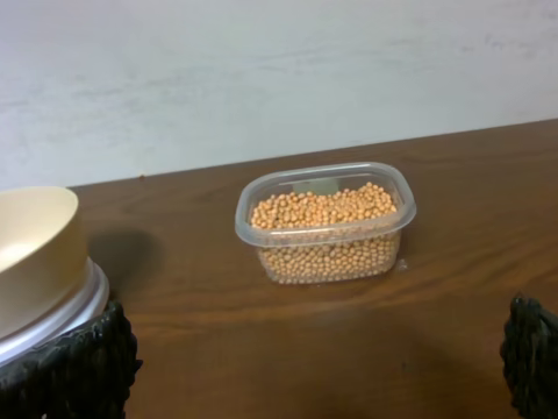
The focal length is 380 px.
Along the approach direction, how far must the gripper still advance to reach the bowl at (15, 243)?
9.9 inches along the approach axis.

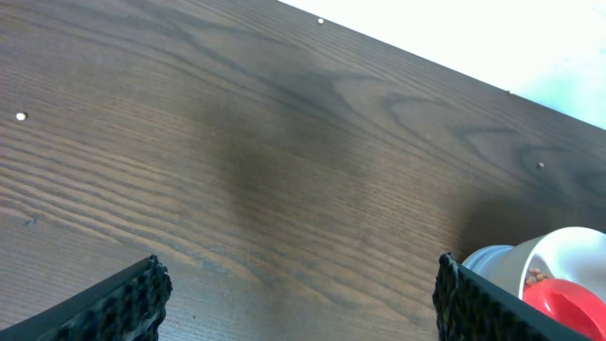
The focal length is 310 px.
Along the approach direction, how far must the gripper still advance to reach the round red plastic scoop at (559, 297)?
4.8 inches along the approach axis.

